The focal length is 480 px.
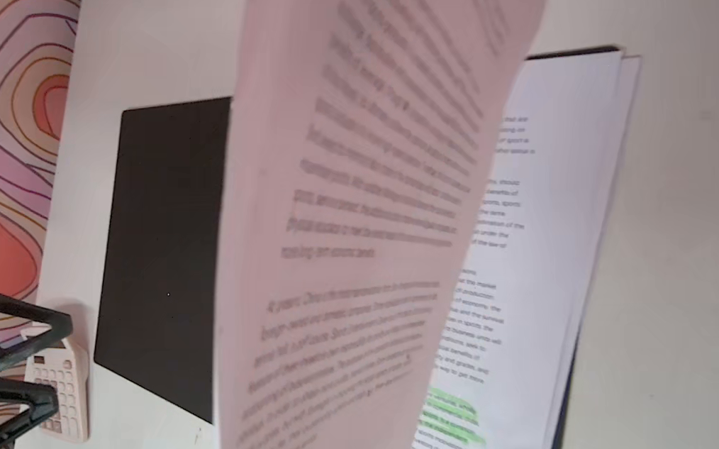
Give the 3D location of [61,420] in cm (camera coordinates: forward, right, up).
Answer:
(53.4, -38.6, -24.4)

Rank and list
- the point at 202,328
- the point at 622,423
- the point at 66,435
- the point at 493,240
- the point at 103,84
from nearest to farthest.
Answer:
the point at 622,423 → the point at 493,240 → the point at 202,328 → the point at 66,435 → the point at 103,84

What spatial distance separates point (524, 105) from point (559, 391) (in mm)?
169

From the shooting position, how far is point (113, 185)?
21.90 inches

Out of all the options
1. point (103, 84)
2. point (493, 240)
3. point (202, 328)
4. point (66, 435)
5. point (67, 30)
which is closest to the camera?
point (493, 240)

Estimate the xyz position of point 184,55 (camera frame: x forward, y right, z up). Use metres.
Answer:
(0.519, -0.199, 0.181)

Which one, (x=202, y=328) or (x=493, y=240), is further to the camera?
(x=202, y=328)

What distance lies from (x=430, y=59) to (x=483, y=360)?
0.860 feet

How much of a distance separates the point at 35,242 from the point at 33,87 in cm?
23.2

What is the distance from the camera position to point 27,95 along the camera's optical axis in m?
0.627

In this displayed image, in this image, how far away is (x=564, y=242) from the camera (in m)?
0.340

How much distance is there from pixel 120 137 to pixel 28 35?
0.258 m

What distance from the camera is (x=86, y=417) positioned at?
1.734 ft

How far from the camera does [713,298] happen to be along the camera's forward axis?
0.310 m

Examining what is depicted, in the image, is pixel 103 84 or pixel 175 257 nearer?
pixel 175 257

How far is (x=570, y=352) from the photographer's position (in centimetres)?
33.0

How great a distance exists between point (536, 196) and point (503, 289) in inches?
2.29

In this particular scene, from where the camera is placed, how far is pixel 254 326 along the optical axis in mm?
86

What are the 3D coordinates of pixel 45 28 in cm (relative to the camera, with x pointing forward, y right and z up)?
(64.1, -47.5, 28.8)

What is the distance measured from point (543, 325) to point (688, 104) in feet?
0.436

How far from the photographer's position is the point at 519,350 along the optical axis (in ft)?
1.118

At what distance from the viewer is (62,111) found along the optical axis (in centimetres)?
68.1
